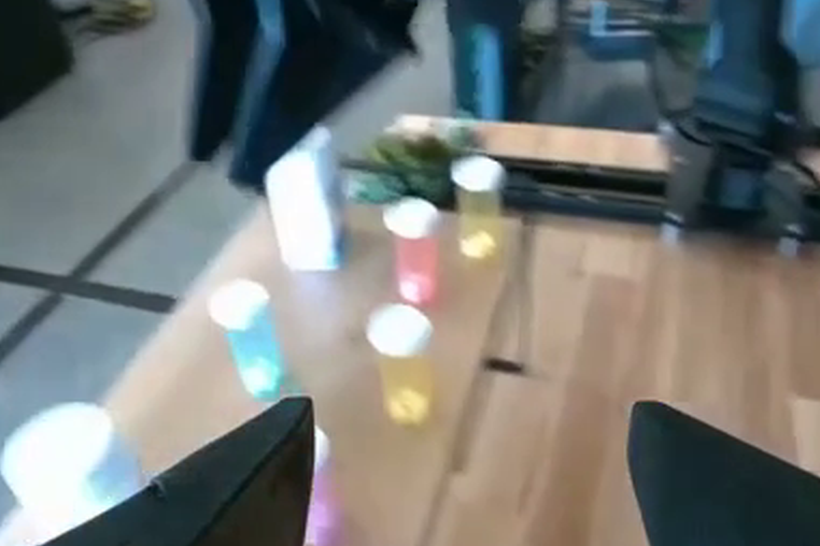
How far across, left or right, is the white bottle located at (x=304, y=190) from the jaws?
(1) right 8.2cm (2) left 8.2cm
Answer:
2
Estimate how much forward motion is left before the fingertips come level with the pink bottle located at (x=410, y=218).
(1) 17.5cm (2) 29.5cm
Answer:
2
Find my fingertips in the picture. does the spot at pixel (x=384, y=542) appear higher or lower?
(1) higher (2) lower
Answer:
2
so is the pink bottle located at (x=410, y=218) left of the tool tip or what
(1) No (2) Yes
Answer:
2
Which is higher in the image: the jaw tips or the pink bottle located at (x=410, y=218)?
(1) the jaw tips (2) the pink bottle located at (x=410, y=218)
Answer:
2
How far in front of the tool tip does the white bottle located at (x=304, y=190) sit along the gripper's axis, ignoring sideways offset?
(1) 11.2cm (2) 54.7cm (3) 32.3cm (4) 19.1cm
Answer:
3
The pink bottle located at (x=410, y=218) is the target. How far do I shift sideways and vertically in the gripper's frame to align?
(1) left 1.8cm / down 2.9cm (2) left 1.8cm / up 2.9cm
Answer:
1
